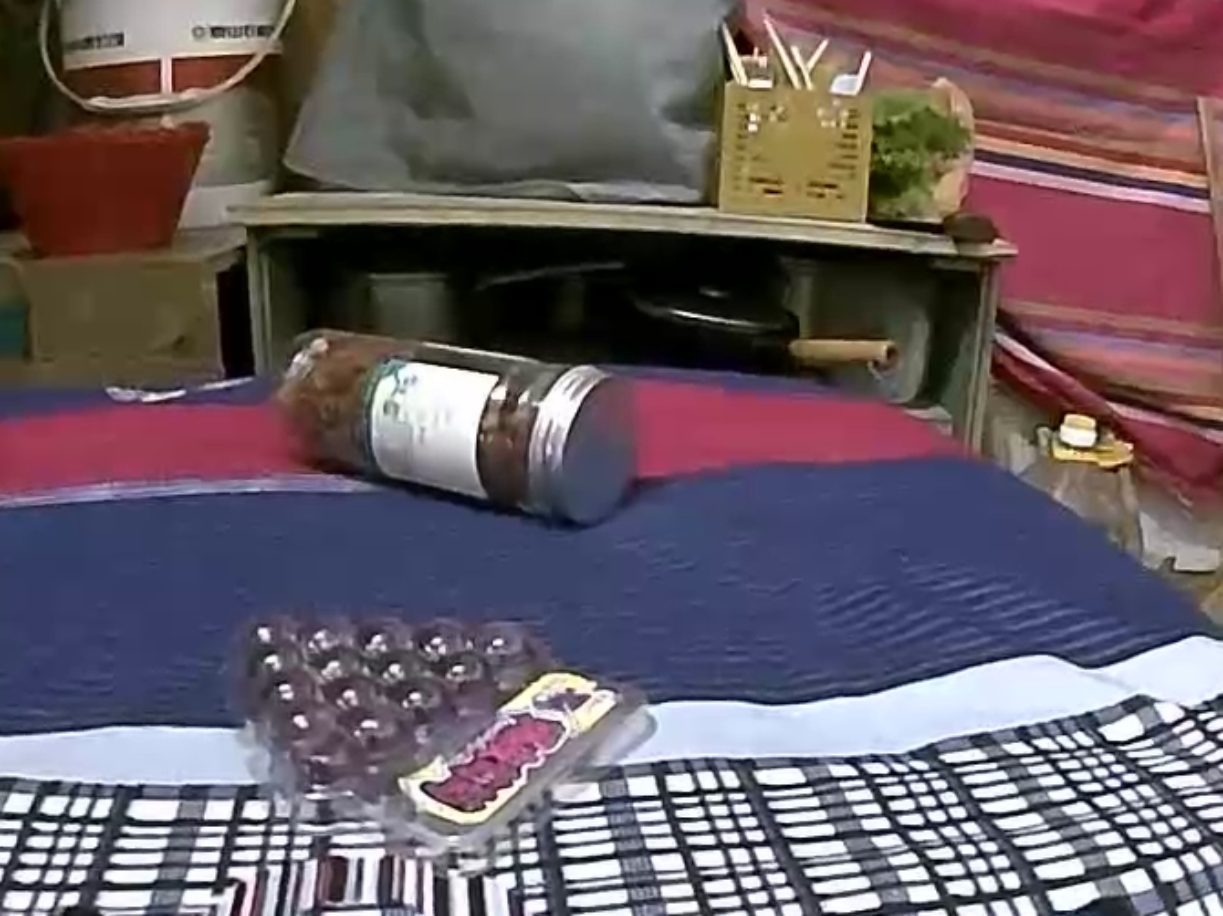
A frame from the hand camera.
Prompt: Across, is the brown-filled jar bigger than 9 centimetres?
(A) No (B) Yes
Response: (A) No

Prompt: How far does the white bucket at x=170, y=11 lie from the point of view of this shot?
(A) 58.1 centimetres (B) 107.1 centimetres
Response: (B) 107.1 centimetres

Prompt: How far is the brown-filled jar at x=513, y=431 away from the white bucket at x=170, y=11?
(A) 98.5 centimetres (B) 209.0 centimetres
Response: (A) 98.5 centimetres

